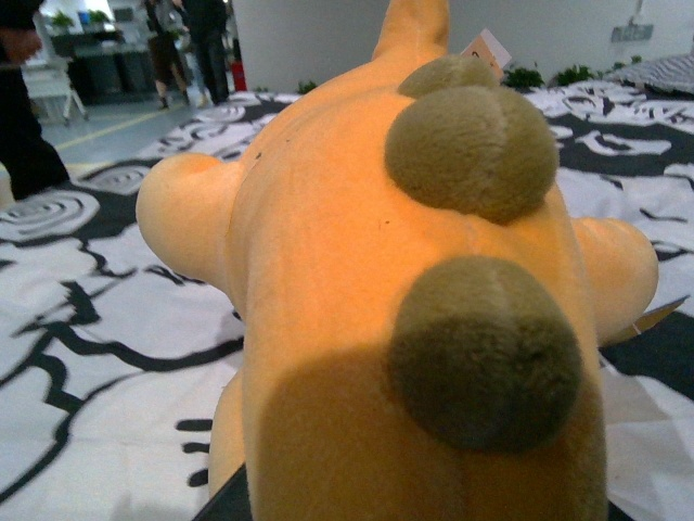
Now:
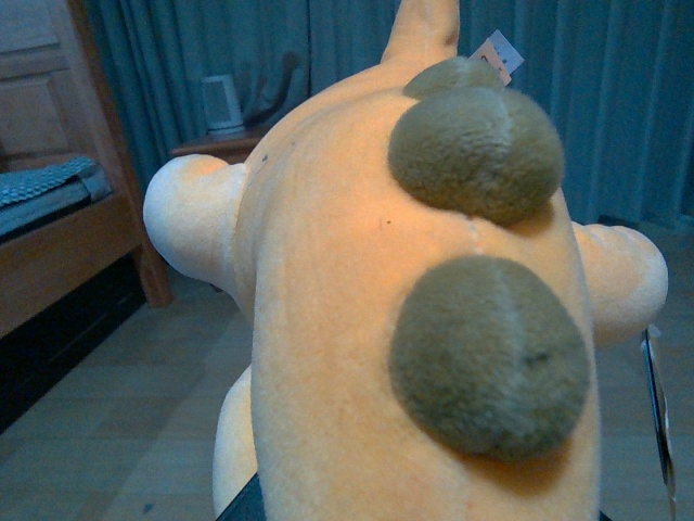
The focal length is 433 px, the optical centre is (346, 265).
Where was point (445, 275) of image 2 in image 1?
moved
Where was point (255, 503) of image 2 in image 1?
on the gripper
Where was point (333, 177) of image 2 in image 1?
moved
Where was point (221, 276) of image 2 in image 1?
moved
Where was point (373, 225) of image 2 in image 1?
moved
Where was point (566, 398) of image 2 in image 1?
on the gripper
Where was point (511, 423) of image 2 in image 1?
on the gripper
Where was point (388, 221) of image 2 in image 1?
moved
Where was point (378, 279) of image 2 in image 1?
moved
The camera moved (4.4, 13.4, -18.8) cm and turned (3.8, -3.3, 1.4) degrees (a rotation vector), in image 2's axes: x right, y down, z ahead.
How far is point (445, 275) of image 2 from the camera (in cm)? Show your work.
Match in image 1: it moved, so can't triangulate
Depth ≈ 5.4 cm
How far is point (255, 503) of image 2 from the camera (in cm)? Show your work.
Match in image 1: it moves with the camera, so can't triangulate
Depth ≈ 6.5 cm
